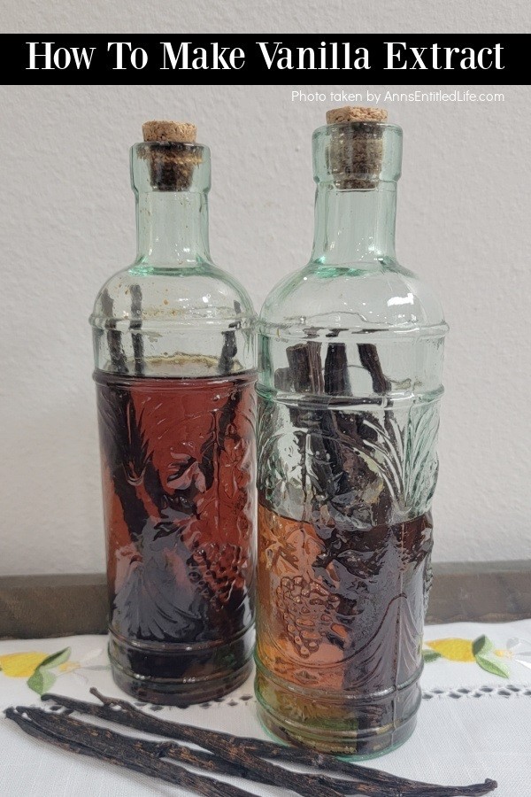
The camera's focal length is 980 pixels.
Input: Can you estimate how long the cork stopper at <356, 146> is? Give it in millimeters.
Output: 32 mm.
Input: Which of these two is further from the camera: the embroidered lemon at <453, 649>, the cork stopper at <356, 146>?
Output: The embroidered lemon.
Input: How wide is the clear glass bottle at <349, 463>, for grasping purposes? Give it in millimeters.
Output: 70 mm.
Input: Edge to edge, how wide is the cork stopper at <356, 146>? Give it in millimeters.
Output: 21 mm.
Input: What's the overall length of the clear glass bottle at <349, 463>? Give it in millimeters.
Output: 260 mm.
